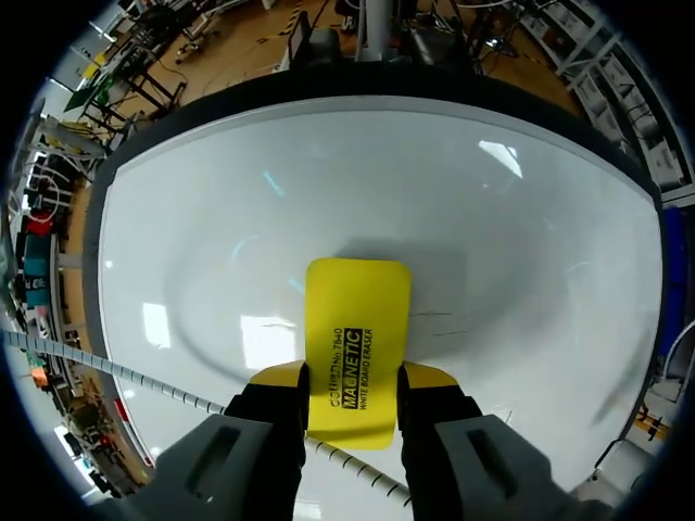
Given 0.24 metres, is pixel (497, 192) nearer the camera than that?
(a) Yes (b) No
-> (a) Yes
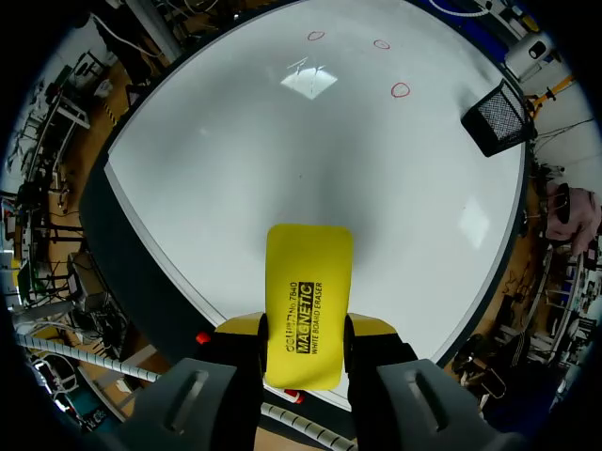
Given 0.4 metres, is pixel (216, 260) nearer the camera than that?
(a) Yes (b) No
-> (a) Yes
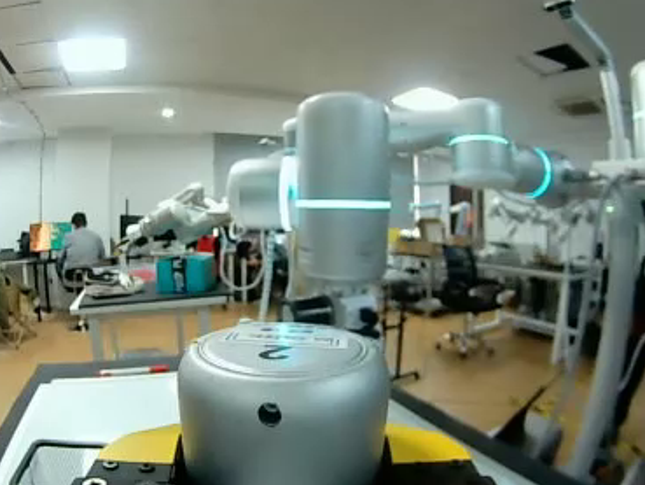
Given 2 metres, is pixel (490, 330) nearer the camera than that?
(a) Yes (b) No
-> (b) No
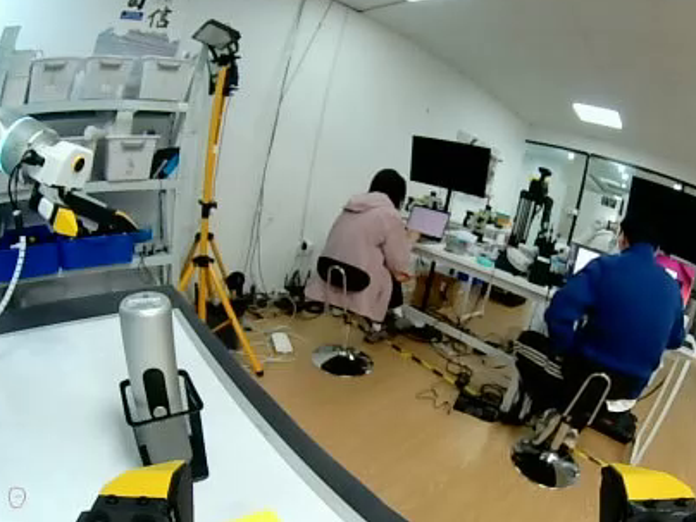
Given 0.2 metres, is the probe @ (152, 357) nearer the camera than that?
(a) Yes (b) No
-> (b) No
